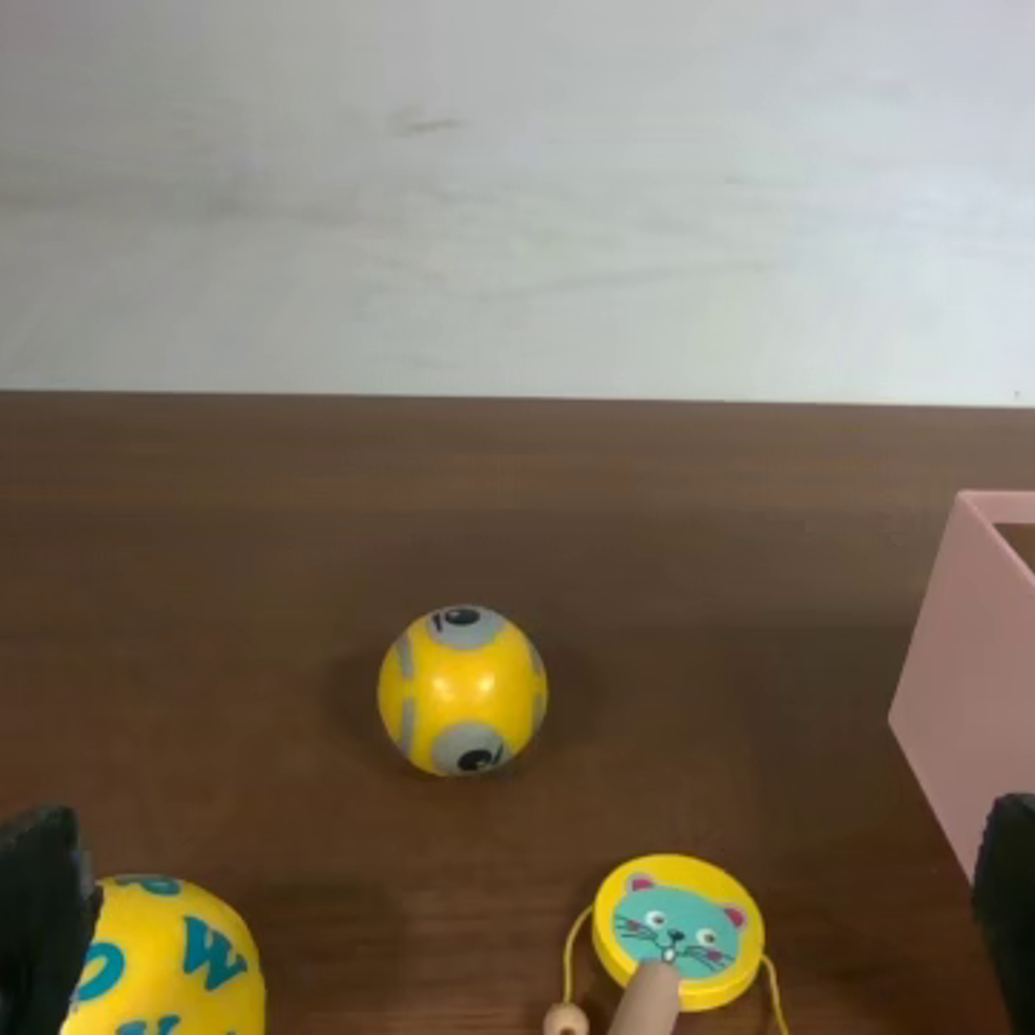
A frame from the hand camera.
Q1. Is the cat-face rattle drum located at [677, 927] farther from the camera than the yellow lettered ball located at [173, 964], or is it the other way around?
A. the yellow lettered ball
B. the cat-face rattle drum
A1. B

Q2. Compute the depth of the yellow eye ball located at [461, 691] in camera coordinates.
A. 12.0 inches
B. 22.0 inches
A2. A

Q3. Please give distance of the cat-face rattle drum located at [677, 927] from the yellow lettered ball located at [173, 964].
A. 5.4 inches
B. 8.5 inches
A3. A

